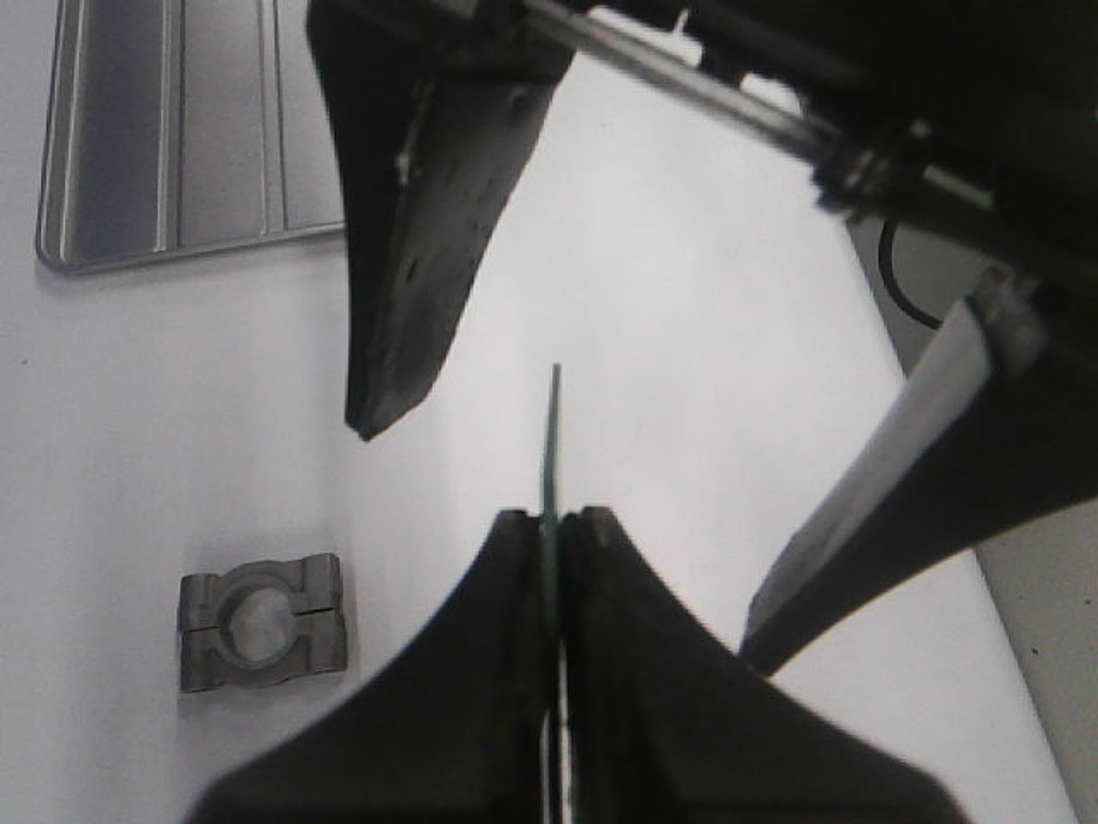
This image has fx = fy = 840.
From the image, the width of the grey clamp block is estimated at 5 centimetres.
